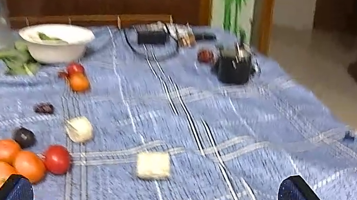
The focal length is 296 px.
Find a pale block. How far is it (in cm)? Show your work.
Position in the image: (153, 166)
Endpoints: (135, 166), (170, 166)
Size in pixels = 170 − 135 = 35 px
Actual size ≈ 3.5 cm
Distance from the camera = focal length × actual size ÷ size in pixels = 296 × 3.5 ÷ 35 = 29.6 cm
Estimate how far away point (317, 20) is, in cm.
407.5
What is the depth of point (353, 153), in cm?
29.3
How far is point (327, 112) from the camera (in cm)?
40.6
